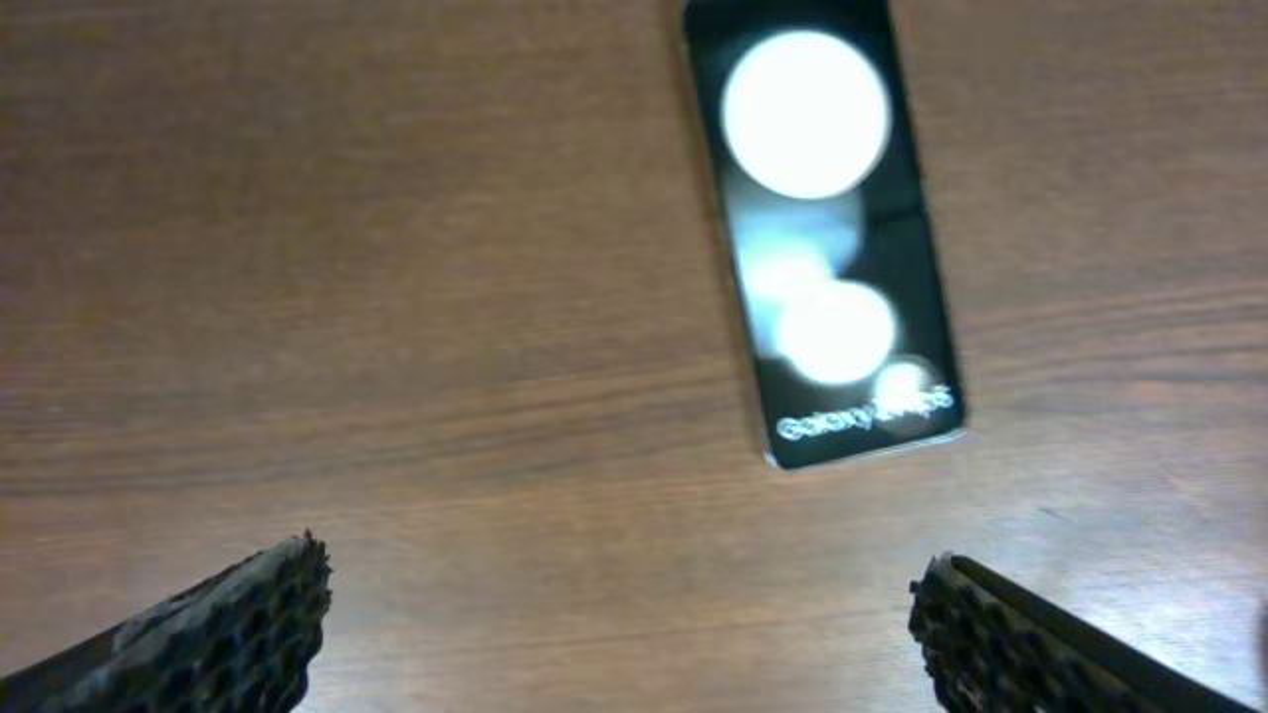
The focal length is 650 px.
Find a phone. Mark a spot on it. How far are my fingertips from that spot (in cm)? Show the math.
Where the fingertips would meet: pixel (629, 585), depth ≈ 9.5 cm
Phone: pixel (795, 58), depth ≈ 21.8 cm
Forward = object depth - fingertip depth = 21.8 - 9.5 = 12.3 cm
Right of the fingertips ≈ 5.5 cm
Down from the fingertips ≈ -13.6 cm
Straight-line distance = √(forward² + right² + down²) = √(12.3² + 5.5² + (-13.6)²) = 19.1 cm
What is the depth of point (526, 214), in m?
0.223
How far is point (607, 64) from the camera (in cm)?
22.3
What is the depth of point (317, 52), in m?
0.222
